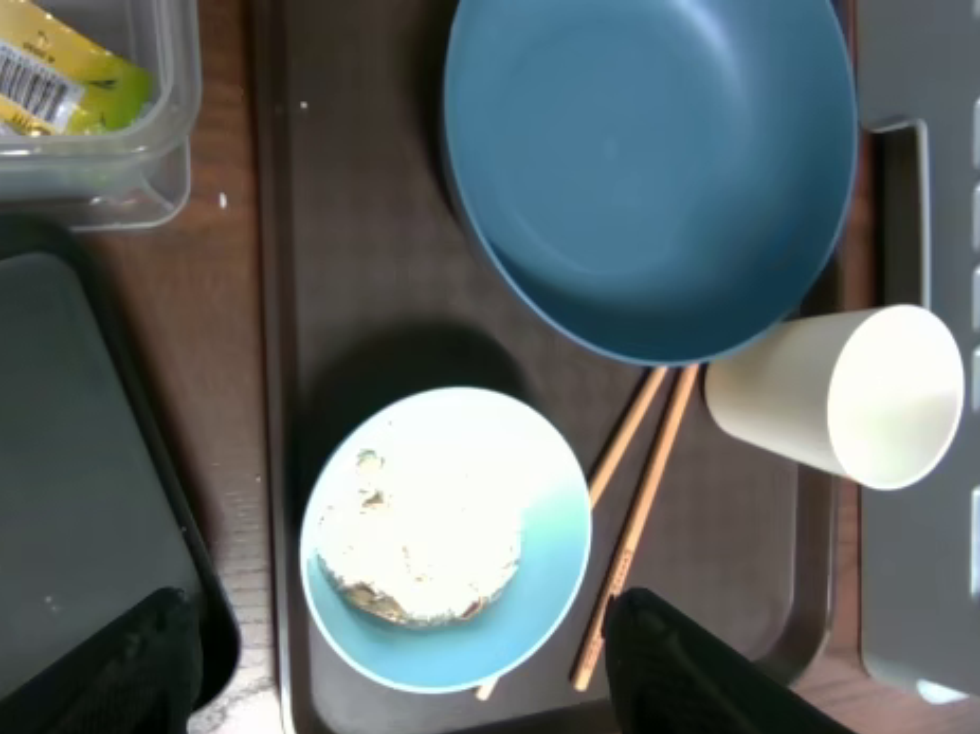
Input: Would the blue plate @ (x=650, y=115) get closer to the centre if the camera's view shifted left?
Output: no
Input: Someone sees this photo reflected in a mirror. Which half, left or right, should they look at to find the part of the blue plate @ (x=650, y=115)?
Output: left
